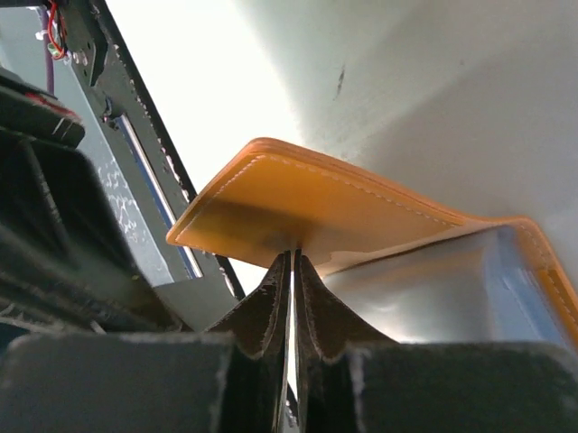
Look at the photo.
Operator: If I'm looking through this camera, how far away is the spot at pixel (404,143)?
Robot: I'd estimate 13.6 centimetres.
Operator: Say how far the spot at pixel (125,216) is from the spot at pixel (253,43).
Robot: Roughly 33.3 centimetres.
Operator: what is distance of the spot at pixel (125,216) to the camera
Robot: Estimated at 45.2 centimetres.
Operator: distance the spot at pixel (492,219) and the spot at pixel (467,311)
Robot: Around 2.8 centimetres.
